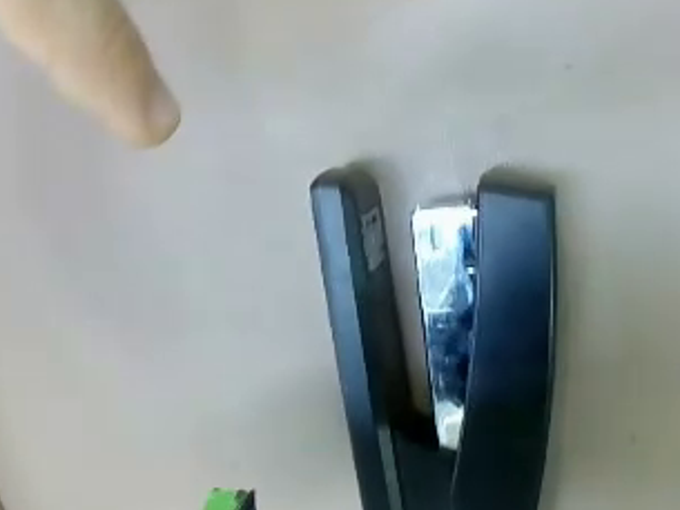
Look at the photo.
- the surface at <589, 65> camera distance: 7 inches
- the surface at <489, 450> z distance from camera: 7 inches
- the surface at <288, 110> distance from the surface at <625, 479>: 5 inches
- range the surface at <143, 355> to the surface at <489, 450>: 4 inches
- the surface at <288, 110> camera depth: 8 inches
- the surface at <625, 479> observed depth: 8 inches
